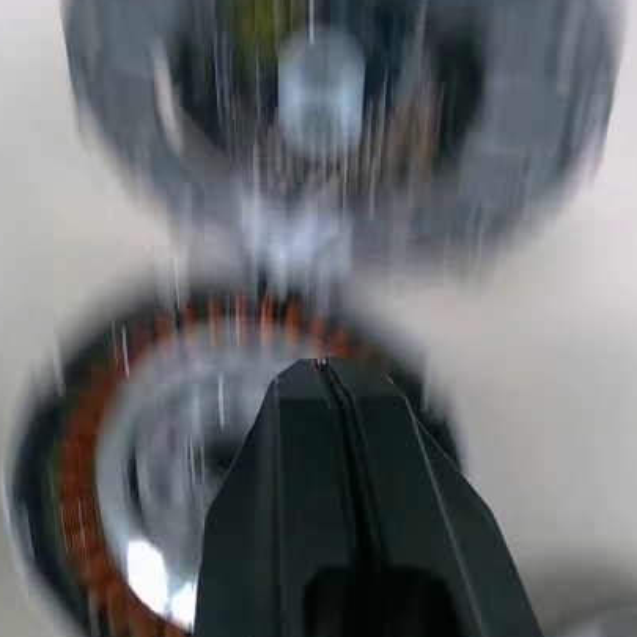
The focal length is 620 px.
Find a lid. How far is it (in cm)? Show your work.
Pixel: (340, 99)
Edge pixels: (79, 107), (609, 107)
Size in the image = 609 - 79 = 530 px
Physical size ≈ 9.1 cm
Distance = focal length × physical size / size in the image = 620 × 9.1 / 530 = 10.6 cm
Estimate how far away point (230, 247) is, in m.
0.14
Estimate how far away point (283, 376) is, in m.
0.09
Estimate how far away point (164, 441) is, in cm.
13.3
